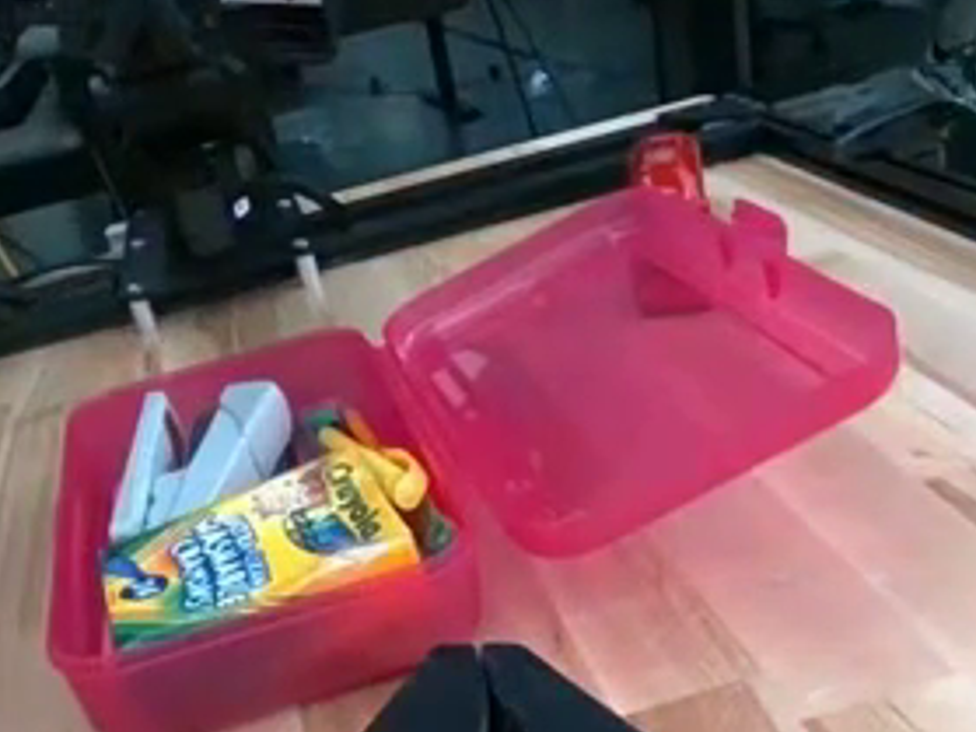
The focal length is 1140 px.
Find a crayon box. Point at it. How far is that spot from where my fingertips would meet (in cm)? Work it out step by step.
Where the fingertips would meet: pixel (491, 687), depth: about 10.9 cm
Crayon box: pixel (274, 537), depth: about 35.2 cm
Forward = object depth - fingertip depth = 35.2 - 10.9 = 24.3 cm
Right of the fingertips: about -4.4 cm
Down from the fingertips: about -0.5 cm
Total distance = sqrt(forward^2 + right^2 + down^2) = sqrt(24.3^2 + (-4.4)^2 + (-0.5)^2) = 24.7 cm
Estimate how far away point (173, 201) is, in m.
0.696
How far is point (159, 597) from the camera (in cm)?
34.6
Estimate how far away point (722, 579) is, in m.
0.362
